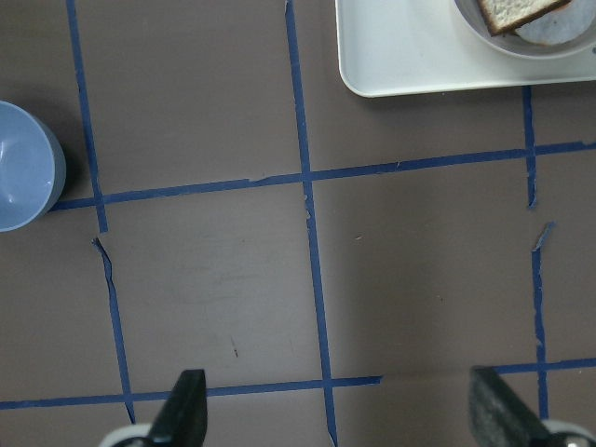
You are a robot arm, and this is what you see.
[INFO] point [416, 101] z-depth: 46.2 cm
[INFO] depth reading for point [96, 190]: 49.5 cm
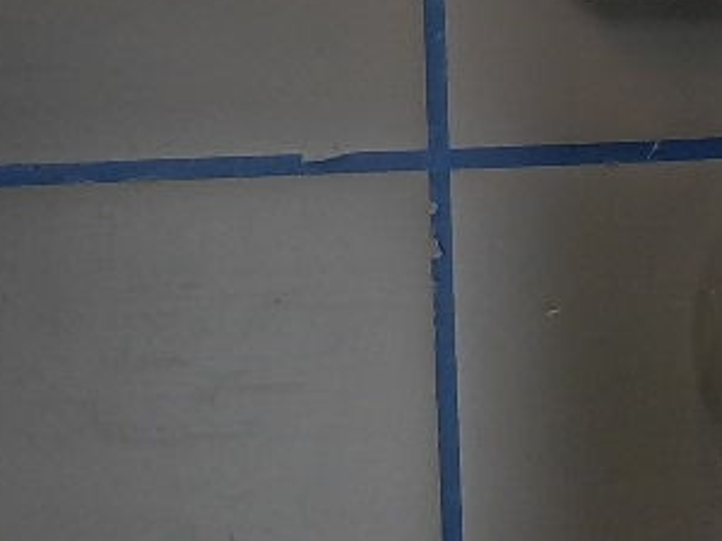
[INFO] point [643, 376] z-depth: 51.9 cm
[INFO] depth reading for point [391, 436]: 53.8 cm
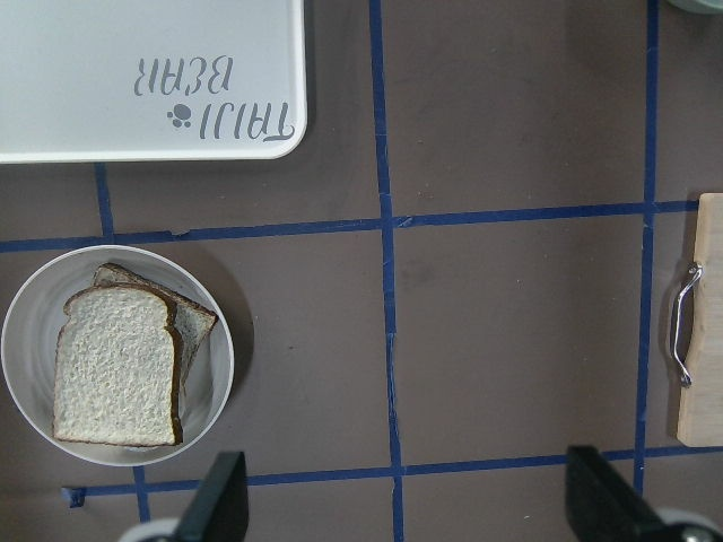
[INFO] point [599, 80] z-depth: 45.0 cm
[INFO] depth reading for point [238, 360]: 48.1 cm
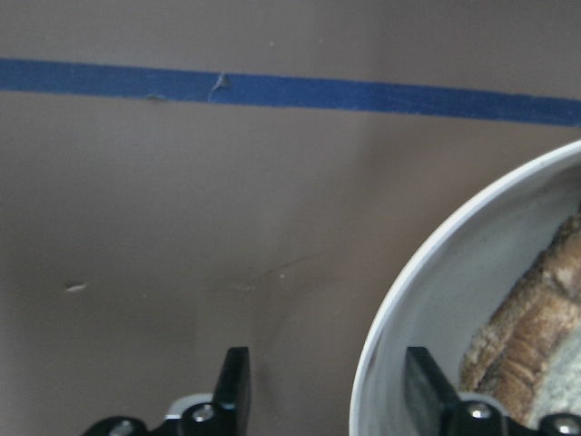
[INFO] point [209, 163] z-depth: 14.6 cm
[INFO] depth reading for point [339, 212]: 15.5 cm
